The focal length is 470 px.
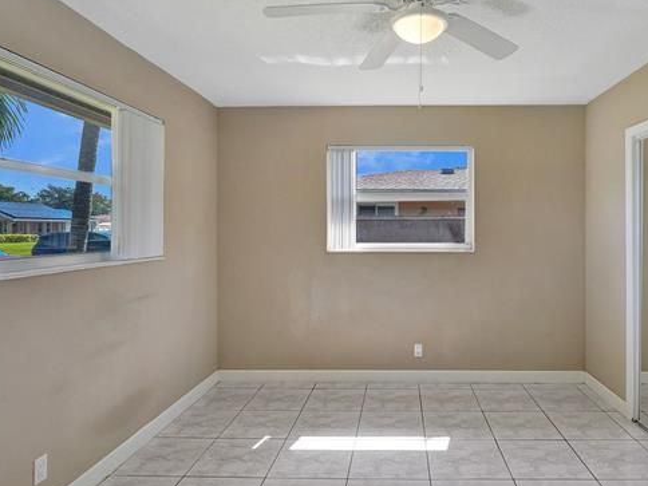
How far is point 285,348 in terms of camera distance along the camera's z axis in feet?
14.9

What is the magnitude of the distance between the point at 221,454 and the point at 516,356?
2.63m

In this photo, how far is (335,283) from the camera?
4.45 metres

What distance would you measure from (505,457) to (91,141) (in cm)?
315

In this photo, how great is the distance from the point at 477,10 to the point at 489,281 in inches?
103

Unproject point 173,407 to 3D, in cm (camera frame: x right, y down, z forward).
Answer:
(-109, 122, 380)

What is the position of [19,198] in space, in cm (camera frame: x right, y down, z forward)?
(-140, -22, 243)

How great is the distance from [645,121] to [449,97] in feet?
5.11

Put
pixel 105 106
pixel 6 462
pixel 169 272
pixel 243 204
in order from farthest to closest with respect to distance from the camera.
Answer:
pixel 243 204
pixel 169 272
pixel 105 106
pixel 6 462

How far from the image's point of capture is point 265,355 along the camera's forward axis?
4.58 m

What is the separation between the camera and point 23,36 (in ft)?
7.58

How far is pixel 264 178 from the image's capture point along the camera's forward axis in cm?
453

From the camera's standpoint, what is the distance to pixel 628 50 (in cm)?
264

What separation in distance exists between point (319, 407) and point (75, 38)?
2995 mm

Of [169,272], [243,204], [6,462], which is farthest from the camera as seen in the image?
[243,204]

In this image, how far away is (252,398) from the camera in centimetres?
417

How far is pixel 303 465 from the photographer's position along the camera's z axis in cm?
297

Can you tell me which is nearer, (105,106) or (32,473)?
(32,473)

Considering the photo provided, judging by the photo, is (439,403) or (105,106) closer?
(105,106)

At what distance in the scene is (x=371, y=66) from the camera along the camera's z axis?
2460 mm

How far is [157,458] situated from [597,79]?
13.3 feet

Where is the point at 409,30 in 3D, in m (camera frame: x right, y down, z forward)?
(0.38, -0.93, 1.94)

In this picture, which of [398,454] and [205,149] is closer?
[398,454]
